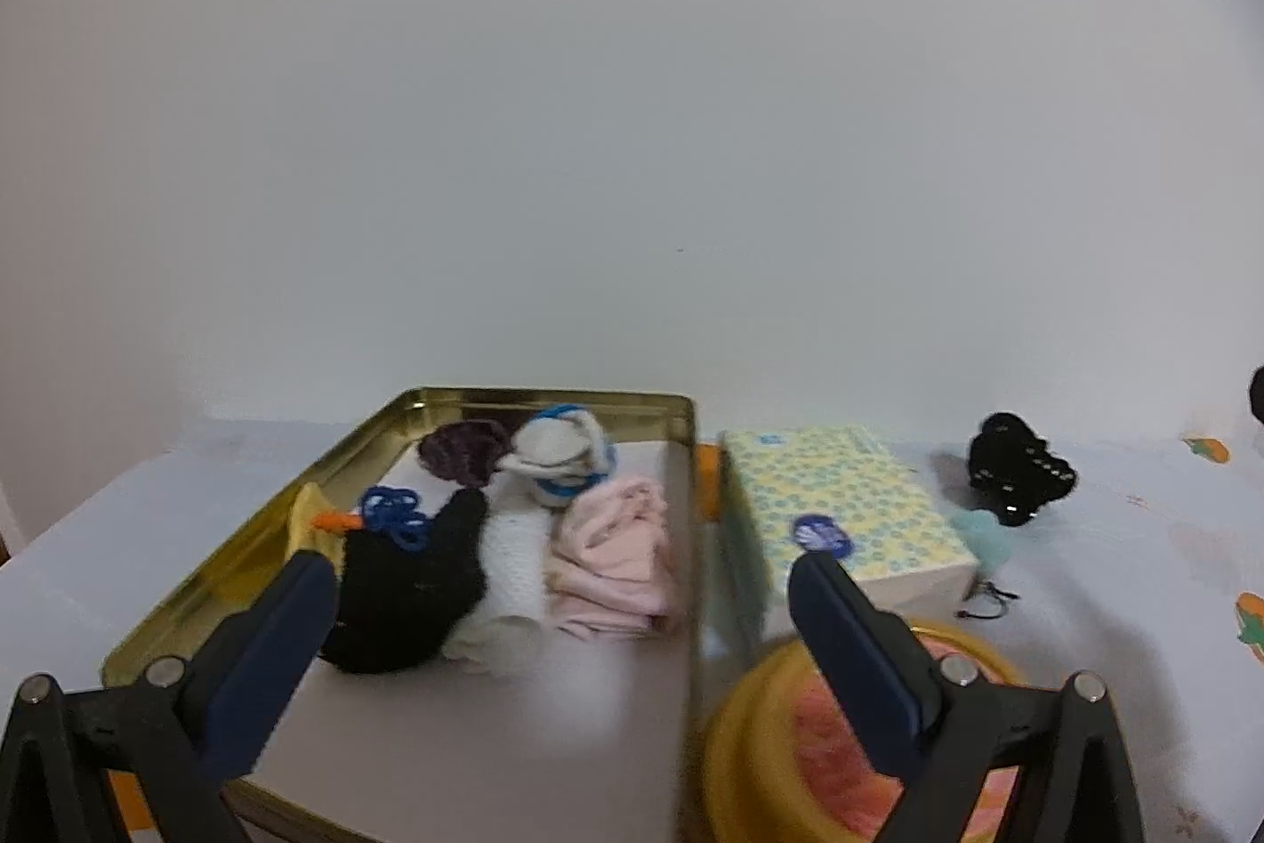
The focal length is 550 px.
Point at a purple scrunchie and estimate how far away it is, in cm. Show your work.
Pixel: (460, 451)
Edges: (443, 479), (481, 419)
Size in pixels = sqrt((481 - 443)^2 + (479 - 419)^2) = 71 px
Physical size ≈ 4.2 cm
Distance = focal length * physical size / size in pixels = 550 * 4.2 / 71 = 32.5 cm
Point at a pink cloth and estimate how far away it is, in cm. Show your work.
Pixel: (608, 571)
Edges: (549, 561), (670, 553)
Size in pixels = sqrt((670 - 549)^2 + (561 - 553)^2) = 121 px
Physical size ≈ 5.0 cm
Distance = focal length * physical size / size in pixels = 550 * 5.0 / 121 = 22.7 cm
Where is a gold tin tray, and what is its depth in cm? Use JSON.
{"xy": [247, 560], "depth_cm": 20.6}
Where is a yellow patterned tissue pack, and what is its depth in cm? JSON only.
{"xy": [791, 488], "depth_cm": 21.8}
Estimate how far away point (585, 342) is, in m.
0.37
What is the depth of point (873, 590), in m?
0.17
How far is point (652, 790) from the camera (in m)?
0.14
